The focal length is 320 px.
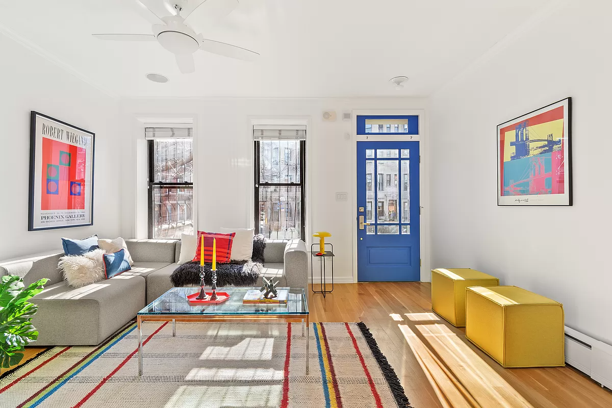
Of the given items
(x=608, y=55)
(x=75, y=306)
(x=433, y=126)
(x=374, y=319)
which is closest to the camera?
(x=608, y=55)

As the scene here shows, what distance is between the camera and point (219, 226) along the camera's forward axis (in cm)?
449

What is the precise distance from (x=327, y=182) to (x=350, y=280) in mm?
1419

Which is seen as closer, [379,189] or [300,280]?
[300,280]

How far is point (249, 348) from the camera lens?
2.47 m

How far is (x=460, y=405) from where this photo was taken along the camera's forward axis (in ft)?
5.83

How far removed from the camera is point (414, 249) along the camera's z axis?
4.60 m

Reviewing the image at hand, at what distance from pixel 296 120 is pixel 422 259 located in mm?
2663

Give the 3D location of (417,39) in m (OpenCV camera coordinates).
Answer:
(1.01, -1.49, 2.93)

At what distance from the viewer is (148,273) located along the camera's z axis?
340cm

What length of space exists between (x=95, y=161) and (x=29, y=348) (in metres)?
2.23

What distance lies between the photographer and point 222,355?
234 cm

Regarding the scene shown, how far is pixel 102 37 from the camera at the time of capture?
2293mm

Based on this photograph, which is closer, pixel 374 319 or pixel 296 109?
pixel 374 319

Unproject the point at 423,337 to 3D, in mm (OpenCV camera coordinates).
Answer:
(972, 1103, 2676)

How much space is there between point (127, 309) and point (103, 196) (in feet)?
6.06

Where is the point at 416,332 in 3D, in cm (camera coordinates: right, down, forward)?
(95, 110, 277)

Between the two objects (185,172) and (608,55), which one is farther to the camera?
(185,172)

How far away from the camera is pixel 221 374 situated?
2.08m

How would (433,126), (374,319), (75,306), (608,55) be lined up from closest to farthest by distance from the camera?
1. (608,55)
2. (75,306)
3. (374,319)
4. (433,126)

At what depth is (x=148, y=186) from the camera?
4719 mm

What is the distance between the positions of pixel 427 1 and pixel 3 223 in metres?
3.88

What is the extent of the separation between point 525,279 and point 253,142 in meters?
3.51
